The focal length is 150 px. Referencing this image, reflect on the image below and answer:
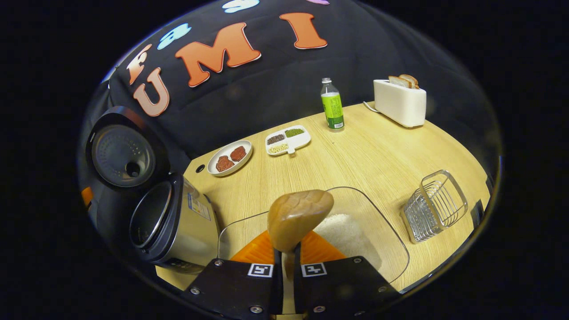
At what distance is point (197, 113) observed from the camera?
0.584 meters

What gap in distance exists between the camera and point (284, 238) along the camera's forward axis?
8.6 cm

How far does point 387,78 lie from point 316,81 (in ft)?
1.497

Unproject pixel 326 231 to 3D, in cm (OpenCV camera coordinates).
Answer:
(7.3, 13.8, 22.1)

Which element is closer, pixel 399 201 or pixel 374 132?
pixel 399 201

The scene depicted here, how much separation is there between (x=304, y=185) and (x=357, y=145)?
8.37 inches

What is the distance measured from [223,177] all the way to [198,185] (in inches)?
5.69

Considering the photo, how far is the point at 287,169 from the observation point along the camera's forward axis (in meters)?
0.405

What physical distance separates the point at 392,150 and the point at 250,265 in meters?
0.419

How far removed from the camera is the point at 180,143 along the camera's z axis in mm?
681

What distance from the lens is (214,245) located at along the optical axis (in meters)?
0.213

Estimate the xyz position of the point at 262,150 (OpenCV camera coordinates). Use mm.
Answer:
(-91, -56, 539)

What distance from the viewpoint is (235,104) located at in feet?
1.963

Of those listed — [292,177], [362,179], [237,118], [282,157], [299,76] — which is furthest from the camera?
[237,118]

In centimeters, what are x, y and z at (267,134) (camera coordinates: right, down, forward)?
(-8.3, -15.0, 63.9)

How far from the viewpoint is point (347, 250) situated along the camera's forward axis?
0.578 feet

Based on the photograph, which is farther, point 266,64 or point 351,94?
point 351,94

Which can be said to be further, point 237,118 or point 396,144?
point 237,118

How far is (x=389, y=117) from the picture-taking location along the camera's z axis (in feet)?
1.344

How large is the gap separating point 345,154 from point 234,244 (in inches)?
14.85

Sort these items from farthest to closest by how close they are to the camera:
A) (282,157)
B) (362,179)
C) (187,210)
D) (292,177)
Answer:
1. (282,157)
2. (292,177)
3. (362,179)
4. (187,210)

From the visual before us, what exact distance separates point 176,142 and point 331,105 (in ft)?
2.813

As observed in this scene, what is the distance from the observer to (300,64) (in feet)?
1.608
